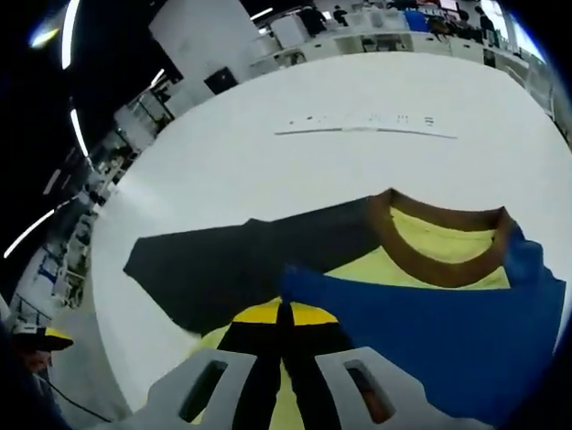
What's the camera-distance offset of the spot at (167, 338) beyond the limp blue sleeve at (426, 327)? 8.0 cm
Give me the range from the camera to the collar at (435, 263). 11.0 cm
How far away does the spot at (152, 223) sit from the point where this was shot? 34.7 cm
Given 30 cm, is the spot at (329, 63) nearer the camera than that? nope
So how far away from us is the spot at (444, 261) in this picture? 10.7 cm
